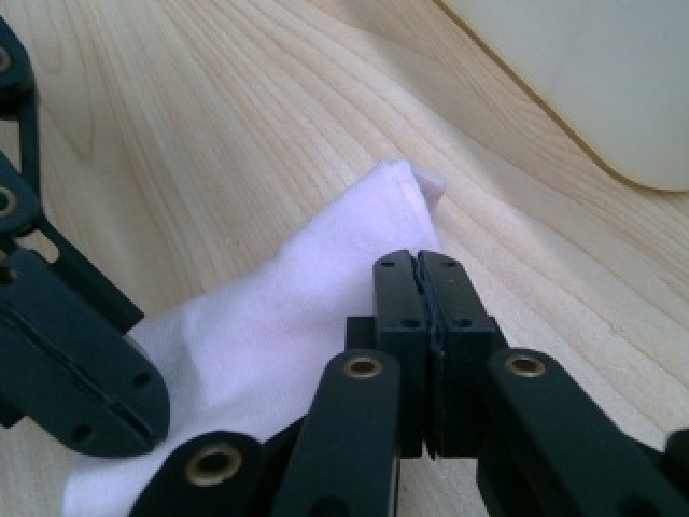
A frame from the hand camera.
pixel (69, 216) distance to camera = 146 millimetres.
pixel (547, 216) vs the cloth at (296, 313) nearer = The cloth at (296, 313).
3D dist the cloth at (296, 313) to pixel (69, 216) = 91 millimetres.
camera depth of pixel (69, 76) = 180 millimetres.
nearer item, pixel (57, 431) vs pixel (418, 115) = Pixel (57, 431).
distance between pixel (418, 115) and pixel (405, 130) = 10 millimetres.
